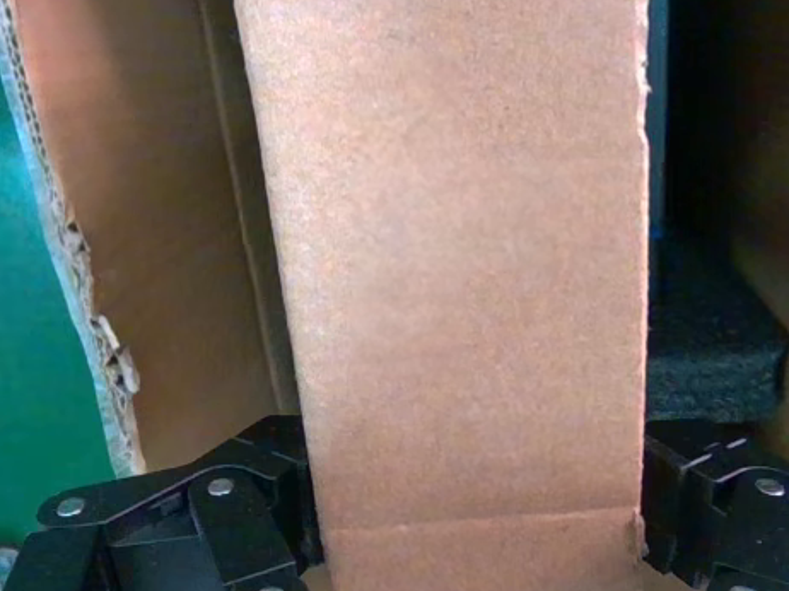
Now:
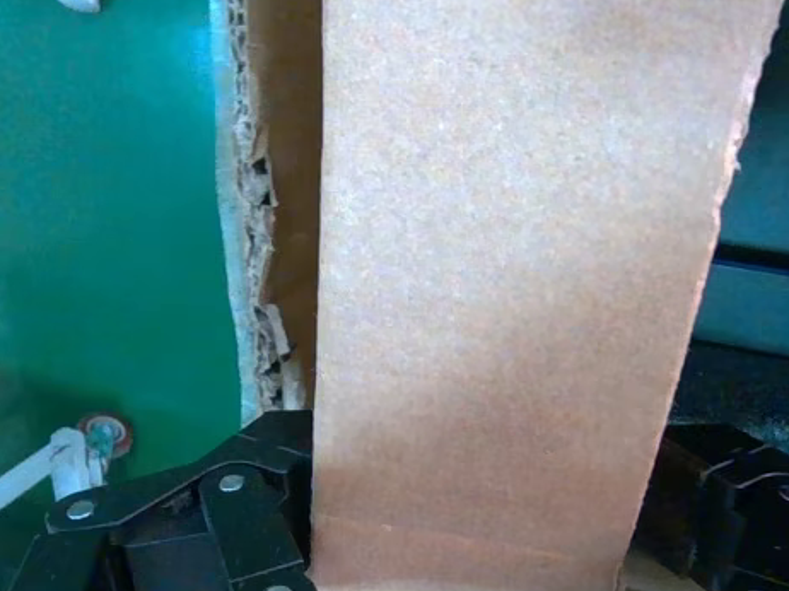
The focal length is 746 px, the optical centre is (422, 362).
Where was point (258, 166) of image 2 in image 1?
[72, 227]
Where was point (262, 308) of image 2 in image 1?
[96, 320]
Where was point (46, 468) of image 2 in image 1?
out of view
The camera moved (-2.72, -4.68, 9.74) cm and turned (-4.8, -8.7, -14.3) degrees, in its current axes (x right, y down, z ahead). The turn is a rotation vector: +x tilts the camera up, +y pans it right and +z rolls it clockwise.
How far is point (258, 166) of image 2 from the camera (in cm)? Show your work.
Match in image 1: (72, 227)
Lens distortion: small
Without the rotation = (72, 227) rotated by (4.8, 8.7, 14.3) degrees = (244, 104)
Disparity in y = 104 - 166 = -62 px
Pixels from centre = 104 - 362 = -258 px
Depth = (focal length · move down - pixels from centre · move ahead) / disparity = (746 · (-4.68) - (-258) · 9.74) / (-62) = (-3491.28 - (-2512.92)) / (-62) = -978.36 / (-62) = 15.8 cm
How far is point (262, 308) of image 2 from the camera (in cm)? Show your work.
Match in image 1: (96, 320)
Lens distortion: small
Without the rotation = (96, 320) rotated by (4.8, 8.7, 14.3) degrees = (246, 198)
Disparity in y = 198 - 308 = -110 px
Pixels from centre = 198 - 362 = -164 px
Depth = (focal length · move down - pixels from centre · move ahead) / disparity = (746 · (-4.68) - (-164) · 9.74) / (-110) = (-3491.28 - (-1597.36)) / (-110) = -1893.92 / (-110) = 17.2 cm
